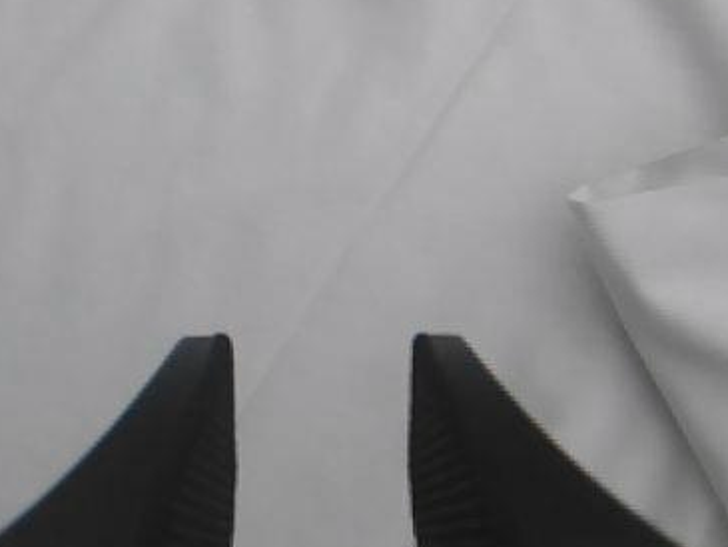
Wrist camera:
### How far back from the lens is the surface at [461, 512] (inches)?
3.7

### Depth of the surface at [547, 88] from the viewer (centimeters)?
29.1

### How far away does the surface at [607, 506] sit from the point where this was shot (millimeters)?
85

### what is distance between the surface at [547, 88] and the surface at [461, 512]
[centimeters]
21.7

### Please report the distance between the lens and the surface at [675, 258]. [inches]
11.1

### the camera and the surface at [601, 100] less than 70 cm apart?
Yep

